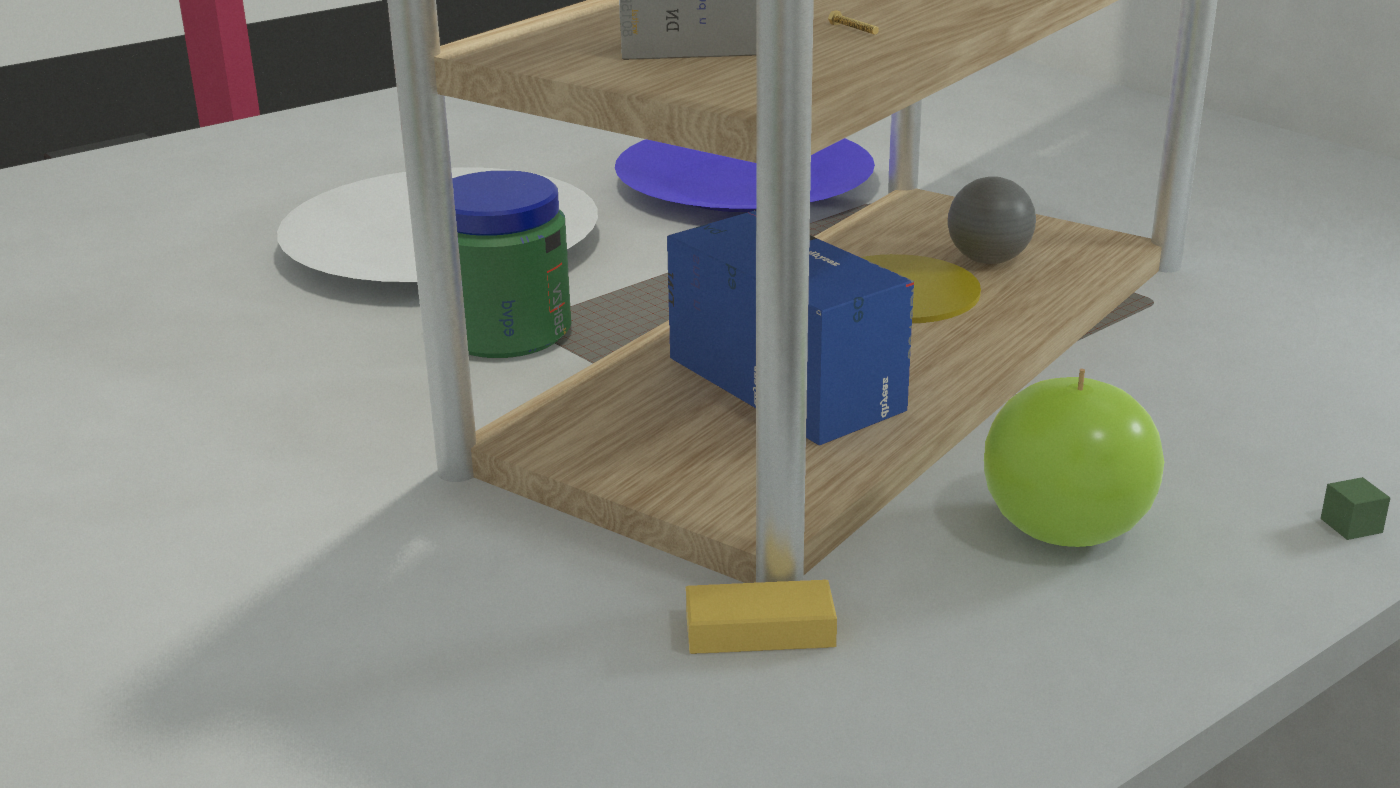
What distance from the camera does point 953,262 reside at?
1.032 meters

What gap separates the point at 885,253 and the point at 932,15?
286 mm

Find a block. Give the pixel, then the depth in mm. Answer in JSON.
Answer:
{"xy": [760, 616], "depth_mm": 681}

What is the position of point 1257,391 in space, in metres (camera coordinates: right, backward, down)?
(0.320, -0.900, -0.001)

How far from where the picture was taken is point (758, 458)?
68.6 cm

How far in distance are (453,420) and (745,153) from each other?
248mm

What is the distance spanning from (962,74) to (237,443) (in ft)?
1.434

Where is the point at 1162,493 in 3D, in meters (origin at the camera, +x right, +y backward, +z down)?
(0.237, -0.801, 0.051)

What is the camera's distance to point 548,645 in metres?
0.694

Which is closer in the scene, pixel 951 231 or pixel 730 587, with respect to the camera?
pixel 730 587

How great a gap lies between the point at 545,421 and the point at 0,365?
0.364 meters

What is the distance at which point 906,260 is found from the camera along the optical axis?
1.026 m

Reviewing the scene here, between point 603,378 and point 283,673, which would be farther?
point 603,378

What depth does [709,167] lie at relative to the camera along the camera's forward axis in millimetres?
1250

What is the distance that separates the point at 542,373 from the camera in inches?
36.82

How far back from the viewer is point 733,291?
2.746 feet

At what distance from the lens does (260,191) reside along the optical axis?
1.229m

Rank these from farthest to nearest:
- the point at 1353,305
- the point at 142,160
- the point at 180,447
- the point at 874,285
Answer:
the point at 142,160 > the point at 1353,305 > the point at 180,447 > the point at 874,285
